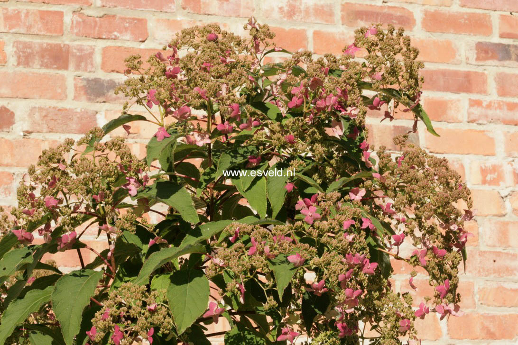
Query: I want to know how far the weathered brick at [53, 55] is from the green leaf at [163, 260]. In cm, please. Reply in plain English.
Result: It comes to 114 centimetres.
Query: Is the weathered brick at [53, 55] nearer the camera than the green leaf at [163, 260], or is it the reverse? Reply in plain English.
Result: The green leaf is closer.
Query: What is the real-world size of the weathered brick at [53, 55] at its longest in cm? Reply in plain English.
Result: It's 22 centimetres long.
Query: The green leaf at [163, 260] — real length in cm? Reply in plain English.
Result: around 14 centimetres
